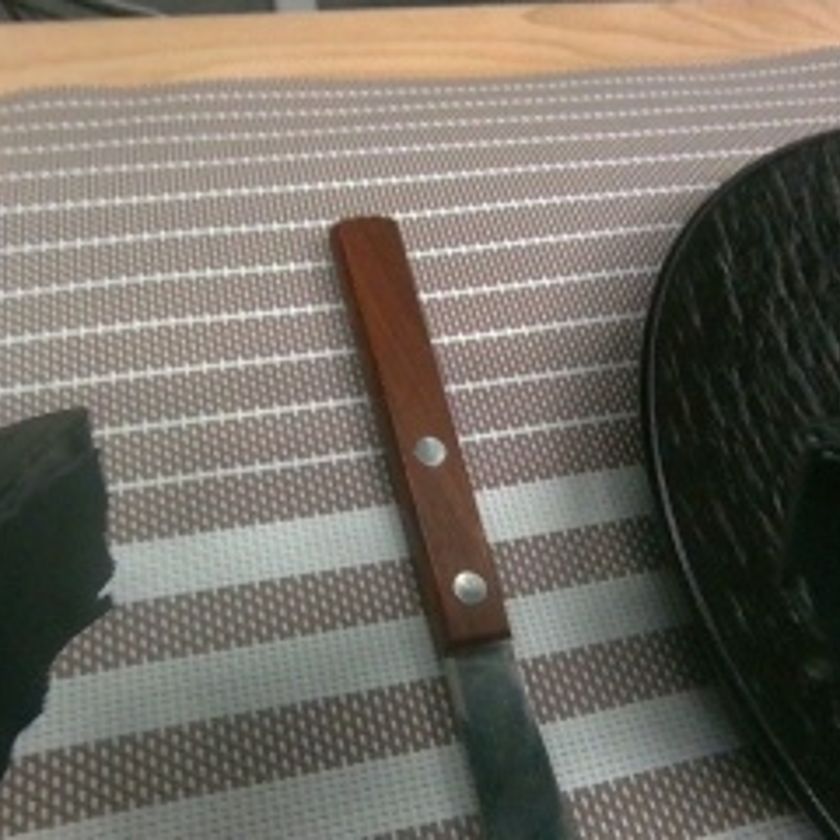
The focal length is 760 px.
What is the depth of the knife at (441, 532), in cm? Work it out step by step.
Actual size ≈ 1.3 cm
Edge pixels: (412, 541), (479, 522)
Size in the image = √((479 − 412)² + (541 − 522)²) = 70 px
Depth = focal length × actual size ÷ size in the image = 760 × 1.3 ÷ 70 = 14.1 cm
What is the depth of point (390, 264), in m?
0.17
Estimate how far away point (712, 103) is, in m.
0.23
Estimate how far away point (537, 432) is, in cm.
16.2
